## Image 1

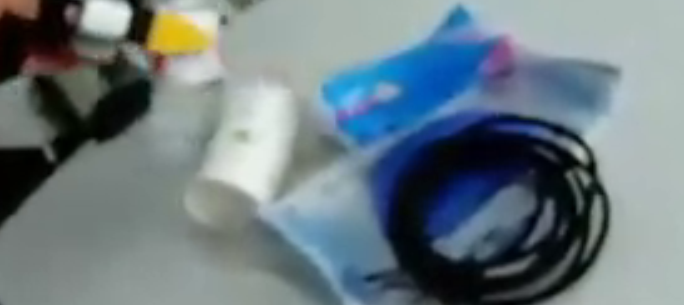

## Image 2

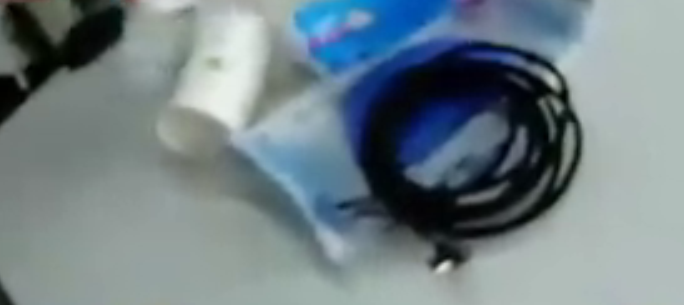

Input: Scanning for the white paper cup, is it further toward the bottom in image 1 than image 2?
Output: yes
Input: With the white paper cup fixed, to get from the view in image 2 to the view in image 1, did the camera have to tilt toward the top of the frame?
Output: yes
